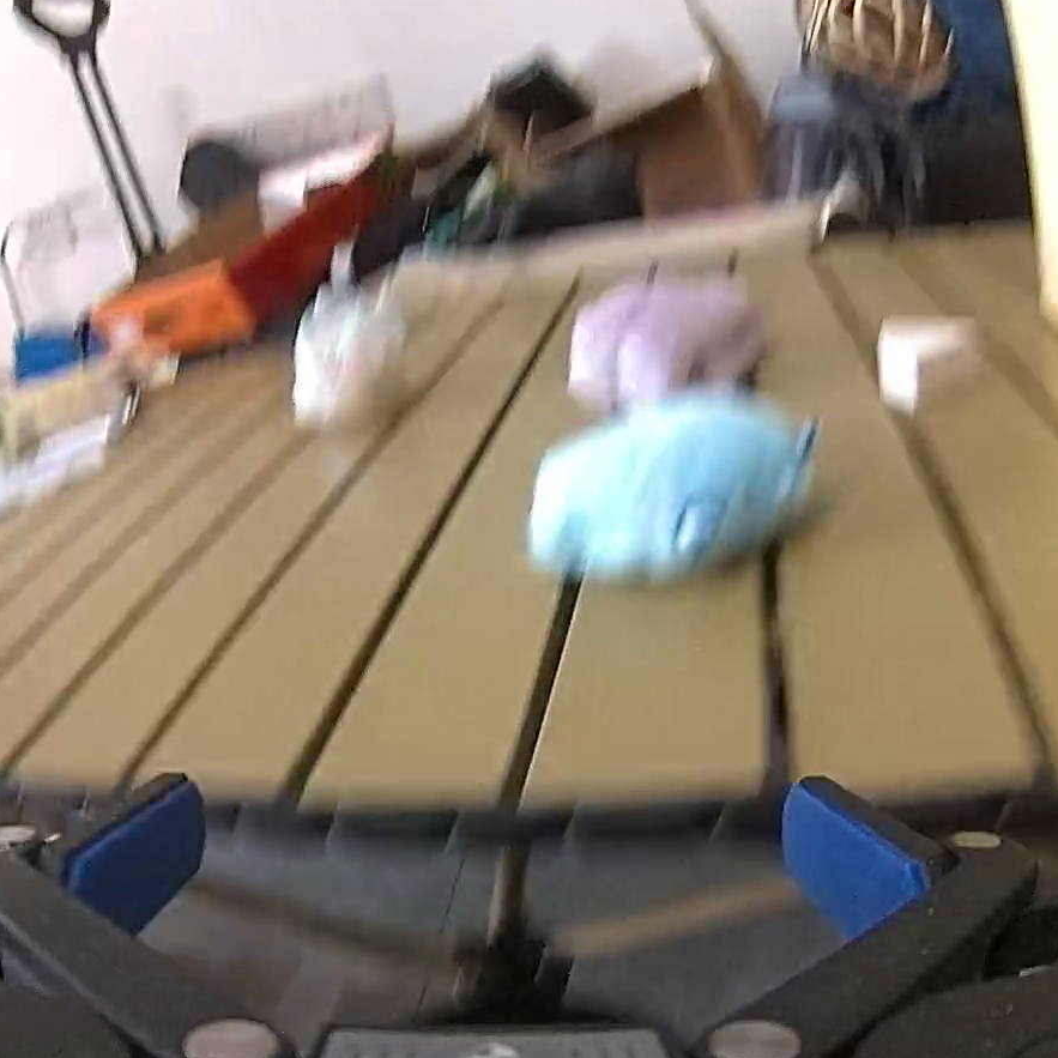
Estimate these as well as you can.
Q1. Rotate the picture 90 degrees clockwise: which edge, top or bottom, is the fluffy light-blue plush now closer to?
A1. bottom

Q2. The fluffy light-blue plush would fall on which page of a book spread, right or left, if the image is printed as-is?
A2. right

